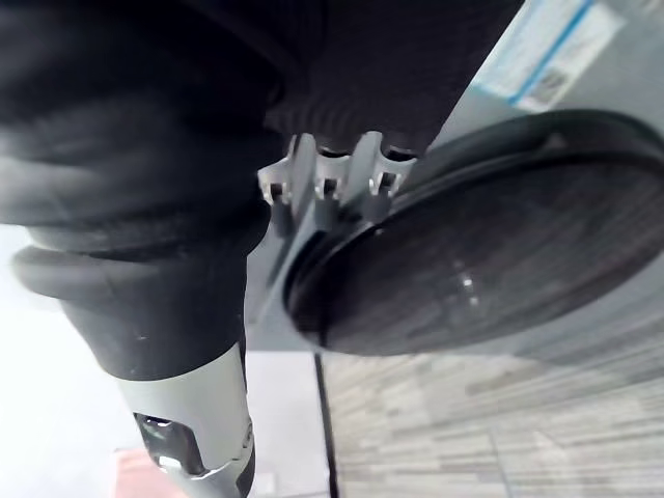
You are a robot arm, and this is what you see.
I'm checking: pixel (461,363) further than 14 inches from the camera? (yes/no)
Yes
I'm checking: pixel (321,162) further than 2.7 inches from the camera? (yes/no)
Yes
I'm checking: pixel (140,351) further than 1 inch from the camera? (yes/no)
Yes
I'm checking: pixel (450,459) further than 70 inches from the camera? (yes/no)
No
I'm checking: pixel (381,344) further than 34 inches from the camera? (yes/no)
No
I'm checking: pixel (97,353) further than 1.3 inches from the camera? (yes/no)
Yes
